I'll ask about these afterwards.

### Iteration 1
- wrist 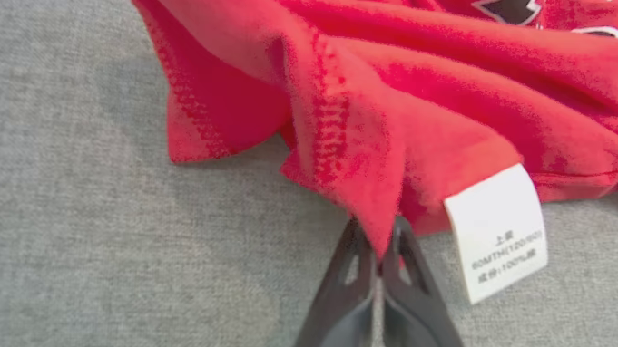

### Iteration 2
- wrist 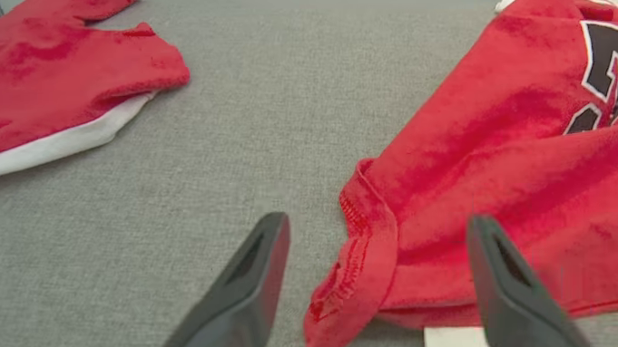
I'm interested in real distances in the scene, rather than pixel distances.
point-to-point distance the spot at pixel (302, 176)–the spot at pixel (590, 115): 15.4 cm
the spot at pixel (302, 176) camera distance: 22.7 cm
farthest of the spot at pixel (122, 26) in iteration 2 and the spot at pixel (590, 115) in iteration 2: The spot at pixel (122, 26) in iteration 2
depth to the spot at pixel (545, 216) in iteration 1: 16.3 cm
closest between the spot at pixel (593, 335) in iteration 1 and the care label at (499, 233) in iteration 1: The care label at (499, 233) in iteration 1
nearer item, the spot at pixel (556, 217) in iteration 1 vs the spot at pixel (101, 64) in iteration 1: The spot at pixel (101, 64) in iteration 1
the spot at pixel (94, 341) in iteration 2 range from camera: 17.1 cm
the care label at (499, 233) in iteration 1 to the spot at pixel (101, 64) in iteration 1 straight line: 12.2 cm
